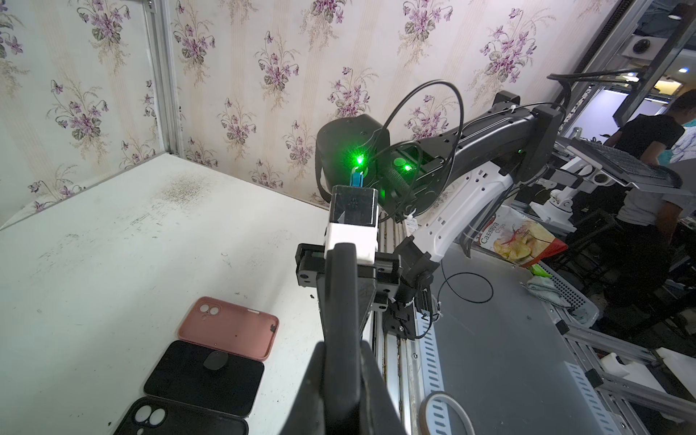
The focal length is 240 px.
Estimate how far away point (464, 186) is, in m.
0.453
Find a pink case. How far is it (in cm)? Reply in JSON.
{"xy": [230, 325], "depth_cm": 42.4}
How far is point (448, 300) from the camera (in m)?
0.616
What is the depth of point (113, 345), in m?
0.359
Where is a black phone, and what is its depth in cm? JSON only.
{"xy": [205, 377], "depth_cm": 35.5}
